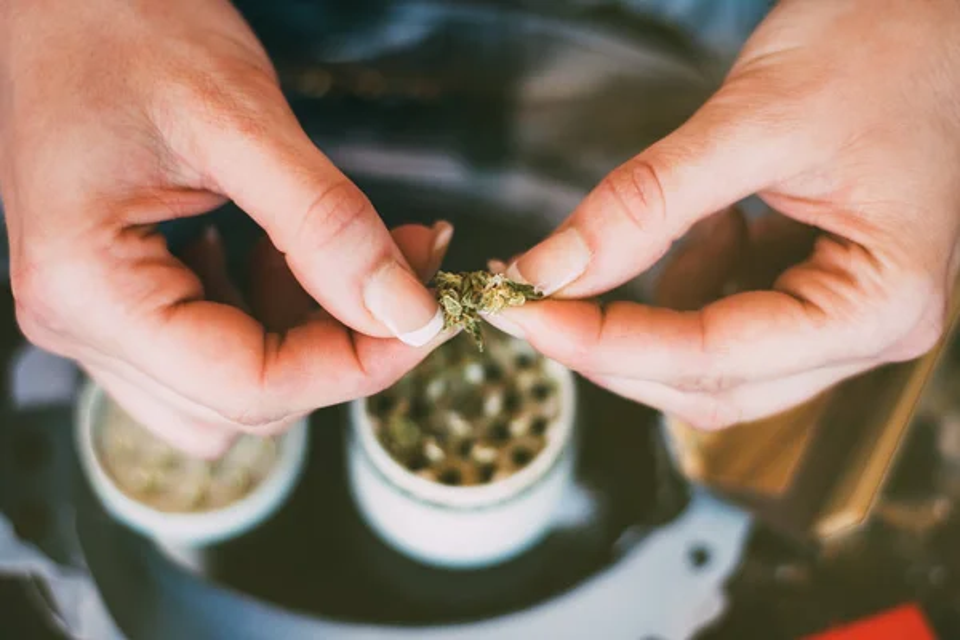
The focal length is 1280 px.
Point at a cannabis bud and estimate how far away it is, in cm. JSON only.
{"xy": [477, 298], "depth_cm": 27.4}
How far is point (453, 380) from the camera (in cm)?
33.3
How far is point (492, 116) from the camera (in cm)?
38.6
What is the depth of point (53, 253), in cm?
25.6
